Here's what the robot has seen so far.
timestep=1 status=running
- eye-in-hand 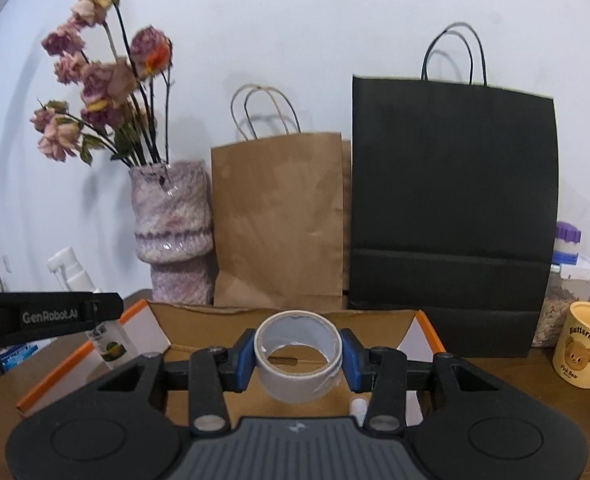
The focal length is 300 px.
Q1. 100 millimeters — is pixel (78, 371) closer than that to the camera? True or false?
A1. False.

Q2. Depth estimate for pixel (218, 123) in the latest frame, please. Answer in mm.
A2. Around 464 millimeters.

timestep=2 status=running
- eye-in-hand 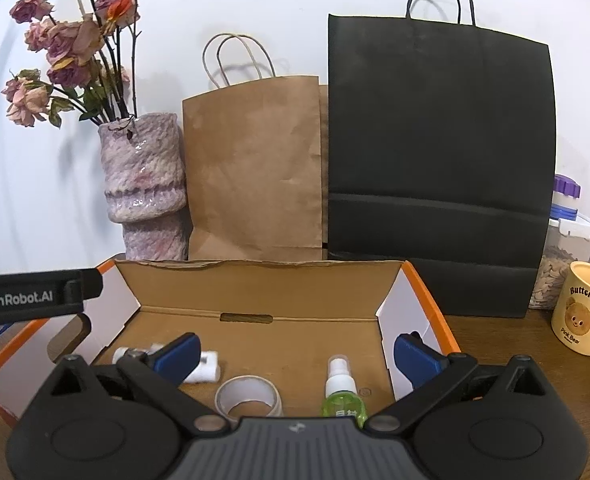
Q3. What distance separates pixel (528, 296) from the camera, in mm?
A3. Around 264 millimeters.

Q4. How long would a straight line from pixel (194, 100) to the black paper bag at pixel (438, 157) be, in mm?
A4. Around 330 millimeters.

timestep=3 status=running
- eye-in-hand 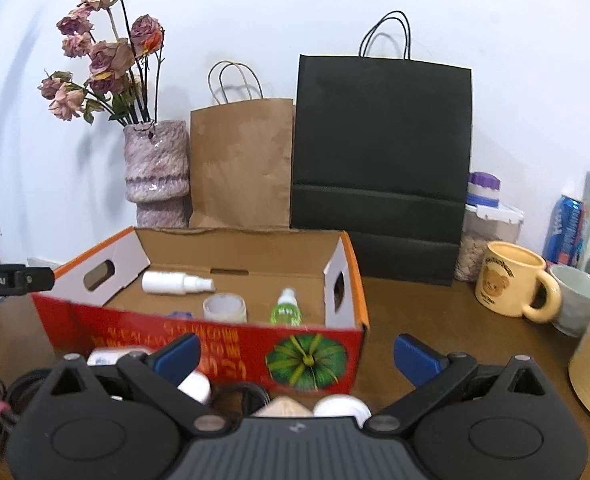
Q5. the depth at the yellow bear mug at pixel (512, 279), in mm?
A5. Around 302 millimeters.

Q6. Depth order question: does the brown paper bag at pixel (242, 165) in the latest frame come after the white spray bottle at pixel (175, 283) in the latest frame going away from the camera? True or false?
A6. True.

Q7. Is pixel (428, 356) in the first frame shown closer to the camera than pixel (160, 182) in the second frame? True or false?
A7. True.

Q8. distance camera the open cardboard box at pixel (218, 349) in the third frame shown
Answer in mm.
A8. Around 202 millimeters.

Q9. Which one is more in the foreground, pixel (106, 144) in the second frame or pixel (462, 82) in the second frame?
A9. Pixel (462, 82) in the second frame.

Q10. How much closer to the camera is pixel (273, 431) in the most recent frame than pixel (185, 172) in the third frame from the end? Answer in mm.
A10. 350 millimeters.

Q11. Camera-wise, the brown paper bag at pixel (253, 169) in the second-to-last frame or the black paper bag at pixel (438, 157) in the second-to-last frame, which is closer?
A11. The black paper bag.

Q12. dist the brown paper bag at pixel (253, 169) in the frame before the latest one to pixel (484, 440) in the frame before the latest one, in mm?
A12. Around 357 millimeters.

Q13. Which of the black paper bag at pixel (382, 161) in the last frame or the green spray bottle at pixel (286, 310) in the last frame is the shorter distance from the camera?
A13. The green spray bottle.

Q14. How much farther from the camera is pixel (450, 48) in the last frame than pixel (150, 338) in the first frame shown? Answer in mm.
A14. 75 millimeters.

